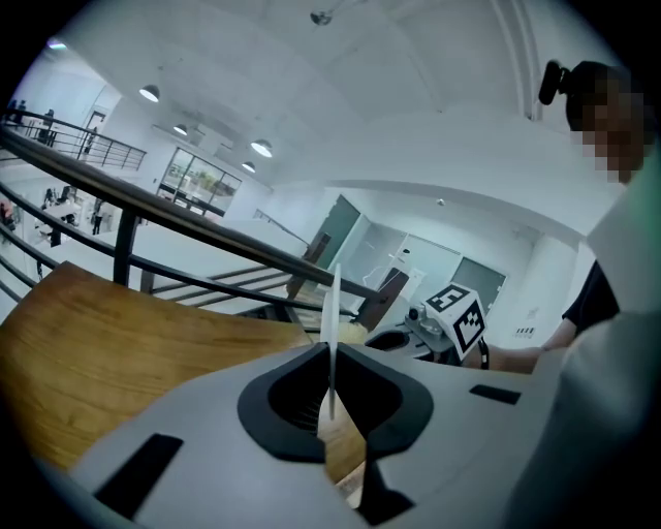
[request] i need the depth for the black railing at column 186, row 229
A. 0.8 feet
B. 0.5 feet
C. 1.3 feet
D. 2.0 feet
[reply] C
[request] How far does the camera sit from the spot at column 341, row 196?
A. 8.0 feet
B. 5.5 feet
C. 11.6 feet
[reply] C
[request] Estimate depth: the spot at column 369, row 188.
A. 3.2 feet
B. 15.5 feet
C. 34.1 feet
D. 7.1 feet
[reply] D
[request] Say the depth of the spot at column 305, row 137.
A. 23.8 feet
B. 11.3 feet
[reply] B
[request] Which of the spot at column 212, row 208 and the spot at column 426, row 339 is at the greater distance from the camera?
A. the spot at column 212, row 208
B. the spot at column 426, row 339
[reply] A
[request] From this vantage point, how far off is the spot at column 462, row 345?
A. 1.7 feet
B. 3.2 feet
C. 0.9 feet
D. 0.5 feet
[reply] D
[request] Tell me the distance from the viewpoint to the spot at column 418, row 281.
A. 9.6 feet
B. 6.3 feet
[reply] A
